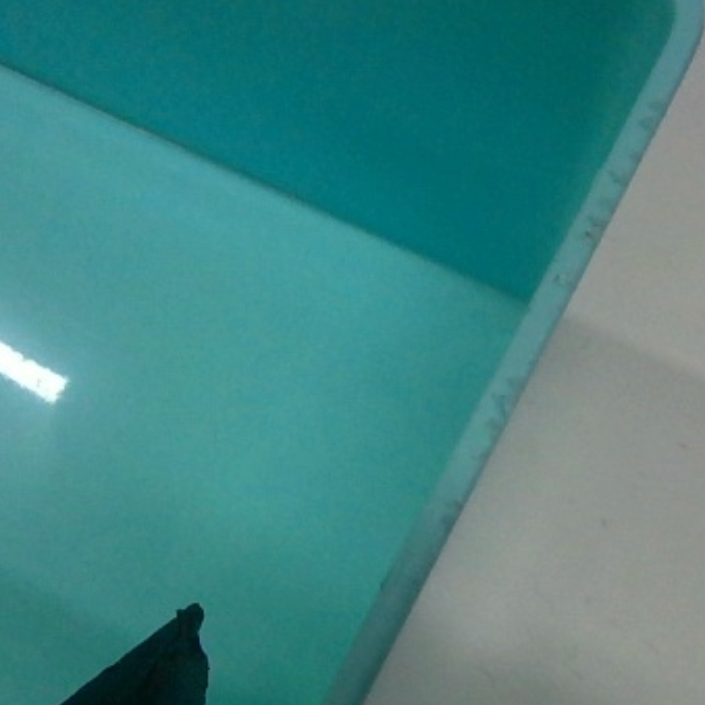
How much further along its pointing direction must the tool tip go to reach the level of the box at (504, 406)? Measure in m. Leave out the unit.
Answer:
0.007
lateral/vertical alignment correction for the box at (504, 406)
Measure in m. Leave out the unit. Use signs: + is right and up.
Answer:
-0.006, 0.029
